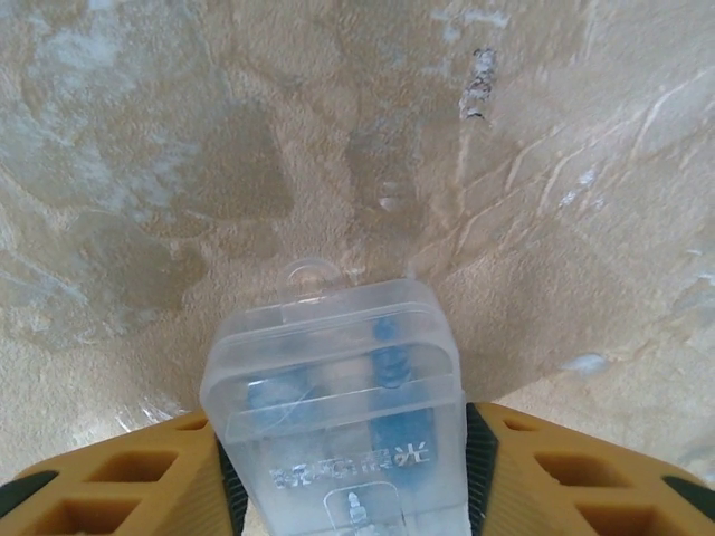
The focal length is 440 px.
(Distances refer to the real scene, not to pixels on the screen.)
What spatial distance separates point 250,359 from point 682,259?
0.079 meters

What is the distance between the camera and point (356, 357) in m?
0.068

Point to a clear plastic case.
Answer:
[335, 380]

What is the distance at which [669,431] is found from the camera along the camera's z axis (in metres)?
0.108

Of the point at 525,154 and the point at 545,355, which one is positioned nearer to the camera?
the point at 525,154

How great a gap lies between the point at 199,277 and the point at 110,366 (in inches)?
1.09

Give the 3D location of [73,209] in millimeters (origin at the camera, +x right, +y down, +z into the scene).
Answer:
(-43, -8, 66)

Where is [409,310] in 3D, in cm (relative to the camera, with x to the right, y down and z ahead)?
(0.9, 0.7, 7.1)

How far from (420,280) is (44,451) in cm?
8.8

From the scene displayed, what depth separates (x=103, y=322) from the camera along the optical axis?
7.7cm

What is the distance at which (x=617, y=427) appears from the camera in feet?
0.345

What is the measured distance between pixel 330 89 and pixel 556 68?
0.032 metres

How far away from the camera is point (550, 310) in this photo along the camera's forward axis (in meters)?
0.084

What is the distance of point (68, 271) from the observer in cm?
7.2

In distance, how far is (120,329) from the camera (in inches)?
3.09

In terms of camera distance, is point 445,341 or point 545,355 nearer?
point 445,341

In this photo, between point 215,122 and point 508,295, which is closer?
point 215,122

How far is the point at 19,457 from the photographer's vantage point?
0.094 meters
